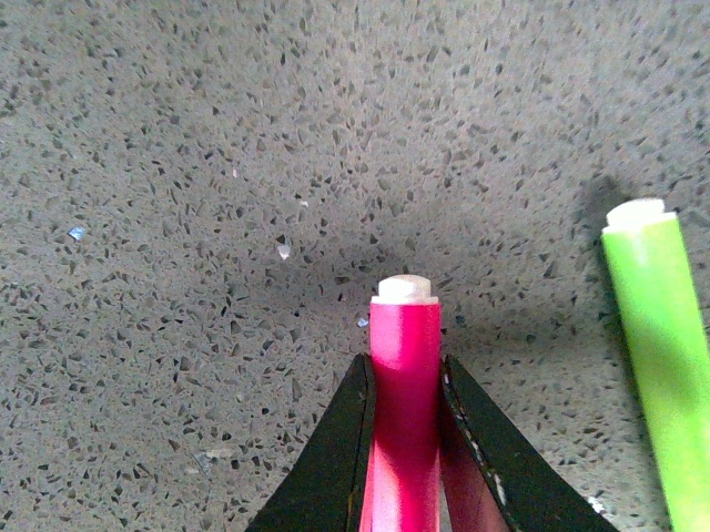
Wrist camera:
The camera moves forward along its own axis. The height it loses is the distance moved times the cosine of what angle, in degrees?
approx. 5 degrees

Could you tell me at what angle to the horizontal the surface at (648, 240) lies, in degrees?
approx. 28 degrees

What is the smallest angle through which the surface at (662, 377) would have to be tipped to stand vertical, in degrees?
approx. 42 degrees

